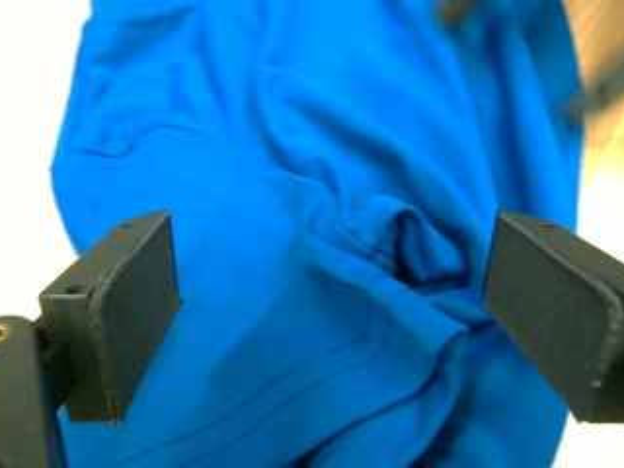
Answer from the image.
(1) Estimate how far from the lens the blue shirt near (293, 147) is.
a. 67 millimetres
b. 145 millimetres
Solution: b
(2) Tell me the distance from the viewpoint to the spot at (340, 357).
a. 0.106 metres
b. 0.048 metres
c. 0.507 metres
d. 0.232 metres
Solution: a
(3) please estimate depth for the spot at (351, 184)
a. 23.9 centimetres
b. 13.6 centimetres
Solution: b
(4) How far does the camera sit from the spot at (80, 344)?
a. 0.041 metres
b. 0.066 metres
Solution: b
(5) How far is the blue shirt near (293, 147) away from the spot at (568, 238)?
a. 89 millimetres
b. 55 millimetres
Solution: a
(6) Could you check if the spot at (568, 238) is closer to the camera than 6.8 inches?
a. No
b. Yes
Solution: b
